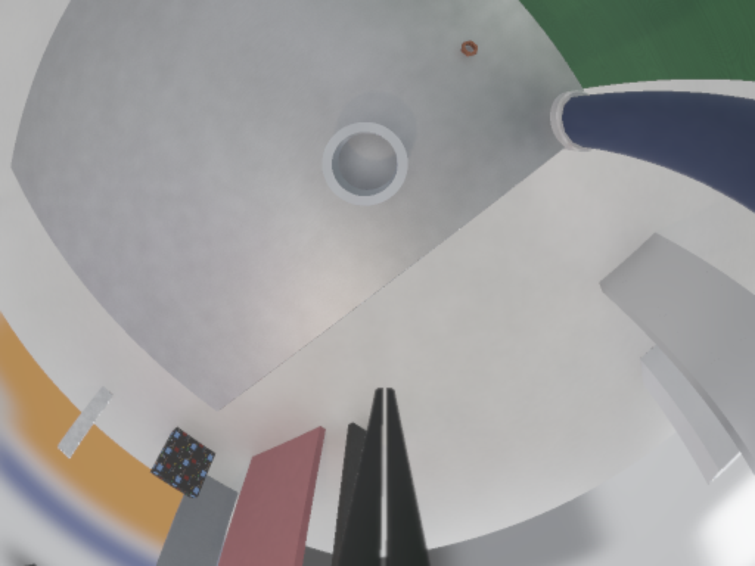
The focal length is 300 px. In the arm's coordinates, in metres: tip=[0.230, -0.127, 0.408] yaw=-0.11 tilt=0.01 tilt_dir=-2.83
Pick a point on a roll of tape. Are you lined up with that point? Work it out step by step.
Roll of tape: at (345, 192)
Where the gripper would land: (386, 197)
Offset right in the image ≈ -0.048 m
Offset up in the image ≈ 0.016 m
Image right, in the arm's axes = (cos(yaw), sin(yaw)) = (cos(-0.11), sin(-0.11)) = (0.994, -0.110)
Image up, in the arm's axes = (-sin(yaw), cos(yaw)) = (0.110, 0.994)
Move = offset right × image right + offset up × image up = -0.048 × (0.994, -0.110) + 0.016 × (0.110, 0.994) = (-0.046, 0.021) m
Target = tip + move = (0.230, -0.127) + (-0.046, 0.021) = (0.184, -0.106) m
Distance to move = √((-0.046)² + 0.021²) = 0.051 m
Lined up (within 0.02 m)? 0.051 ≥ 0.02, so no
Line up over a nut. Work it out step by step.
Nut: at (472, 44)
Where the gripper would land: (386, 197)
Offset right in the image ≈ 0.110 m
Offset up in the image ≈ 0.213 m
Image right, in the arm's axes = (cos(yaw), sin(yaw)) = (cos(-0.11), sin(-0.11)) = (0.994, -0.110)
Image up, in the arm's axes = (-sin(yaw), cos(yaw)) = (0.110, 0.994)
Move = offset right × image right + offset up × image up = 0.110 × (0.994, -0.110) + 0.213 × (0.110, 0.994) = (0.133, 0.200) m
Target = tip + move = (0.230, -0.127) + (0.133, 0.200) = (0.363, 0.073) m
Distance to move = √(0.133² + 0.200²) = 0.240 m
Lined up to begin with (within 0.02 m)? 0.240 ≥ 0.02, so no
